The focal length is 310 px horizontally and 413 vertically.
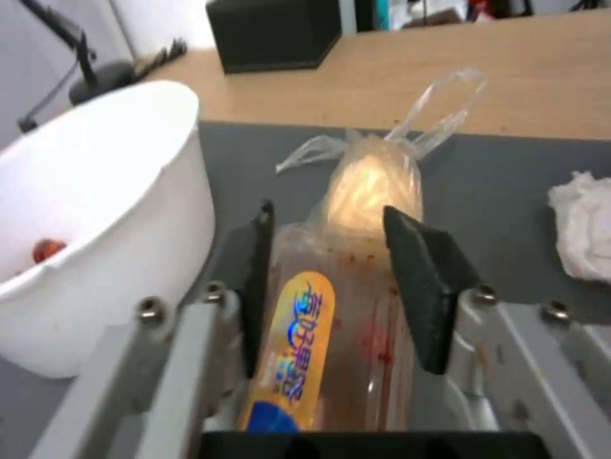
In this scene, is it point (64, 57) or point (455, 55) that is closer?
point (455, 55)

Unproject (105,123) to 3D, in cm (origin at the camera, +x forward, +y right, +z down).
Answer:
(33.5, -22.0, -8.5)

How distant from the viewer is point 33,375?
25.6 centimetres

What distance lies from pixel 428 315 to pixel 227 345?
59mm

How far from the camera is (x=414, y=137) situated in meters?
0.32

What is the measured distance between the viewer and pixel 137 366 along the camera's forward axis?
0.07m

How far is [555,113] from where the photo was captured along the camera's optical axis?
0.951 ft

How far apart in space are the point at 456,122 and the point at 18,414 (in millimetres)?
430

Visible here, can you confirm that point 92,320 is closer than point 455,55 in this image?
Yes

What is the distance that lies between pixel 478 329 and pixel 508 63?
388mm

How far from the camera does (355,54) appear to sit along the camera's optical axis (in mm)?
503

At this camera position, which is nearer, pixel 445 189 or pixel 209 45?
pixel 445 189

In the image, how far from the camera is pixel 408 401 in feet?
0.56

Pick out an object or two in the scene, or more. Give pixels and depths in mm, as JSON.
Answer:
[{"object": "bagged bun", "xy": [372, 185], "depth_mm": 219}]

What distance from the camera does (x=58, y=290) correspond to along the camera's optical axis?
174mm

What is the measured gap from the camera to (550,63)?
1.133 feet

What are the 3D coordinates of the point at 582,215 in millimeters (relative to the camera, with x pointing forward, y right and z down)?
(182, 163, -5)

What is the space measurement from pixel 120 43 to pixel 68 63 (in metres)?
0.27
